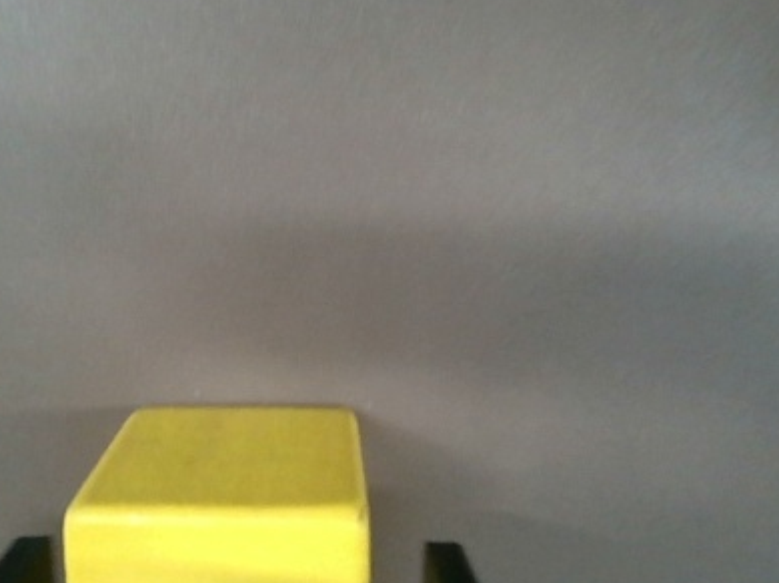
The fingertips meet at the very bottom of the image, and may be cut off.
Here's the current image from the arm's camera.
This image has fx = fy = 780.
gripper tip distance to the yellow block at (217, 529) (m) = 0.05
